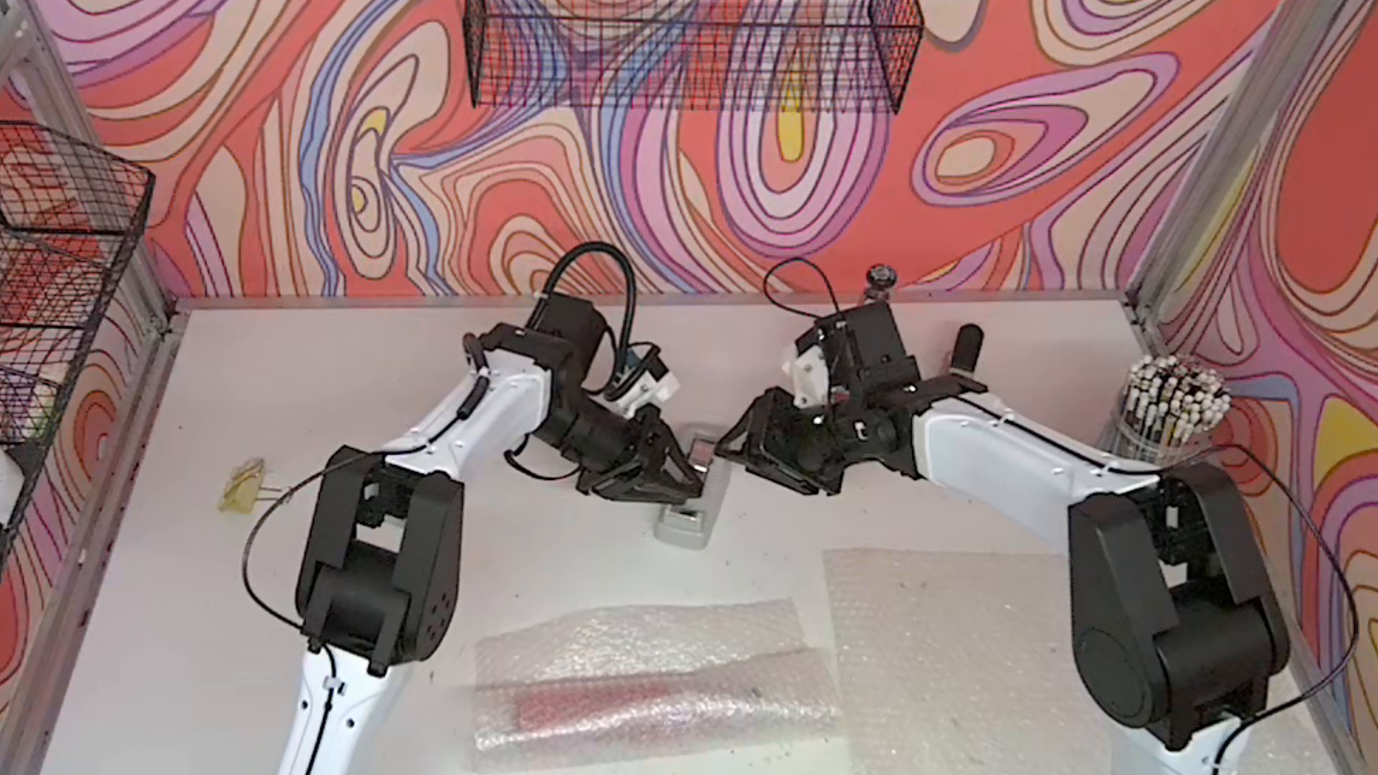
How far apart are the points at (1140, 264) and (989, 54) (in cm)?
37.1
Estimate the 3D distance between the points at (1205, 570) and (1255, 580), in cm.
3.2
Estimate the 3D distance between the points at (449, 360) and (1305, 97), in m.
0.856
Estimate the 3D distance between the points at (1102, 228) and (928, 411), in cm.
61.8
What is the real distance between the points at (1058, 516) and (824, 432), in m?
0.279
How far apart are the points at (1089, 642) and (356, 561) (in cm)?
44.7
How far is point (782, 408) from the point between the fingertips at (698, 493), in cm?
13.6
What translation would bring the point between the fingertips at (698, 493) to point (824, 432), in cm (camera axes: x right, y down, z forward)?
9.4, -6.2, -12.6
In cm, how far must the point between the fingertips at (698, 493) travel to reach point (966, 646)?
28.0
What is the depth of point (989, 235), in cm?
121.0
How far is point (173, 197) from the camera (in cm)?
114.7
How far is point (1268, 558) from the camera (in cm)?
105.8
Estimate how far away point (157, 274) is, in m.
1.213
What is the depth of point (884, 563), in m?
1.001
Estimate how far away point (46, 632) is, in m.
1.010
